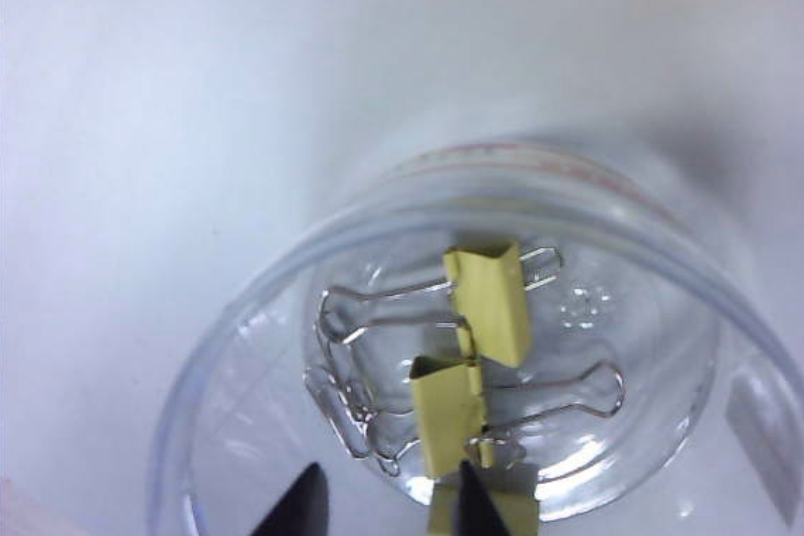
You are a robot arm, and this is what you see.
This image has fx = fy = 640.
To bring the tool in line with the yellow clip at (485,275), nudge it right.
